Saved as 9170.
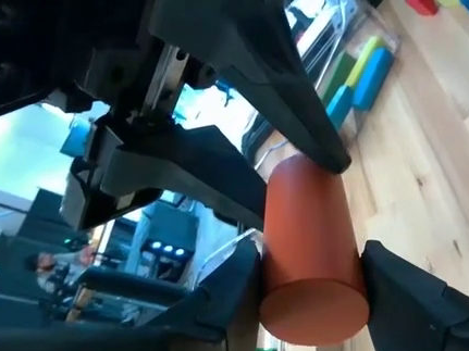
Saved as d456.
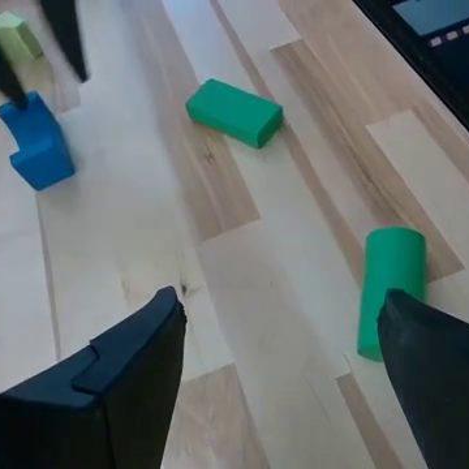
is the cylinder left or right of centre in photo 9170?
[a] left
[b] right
[b]
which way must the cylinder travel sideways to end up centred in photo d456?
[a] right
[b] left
[b]
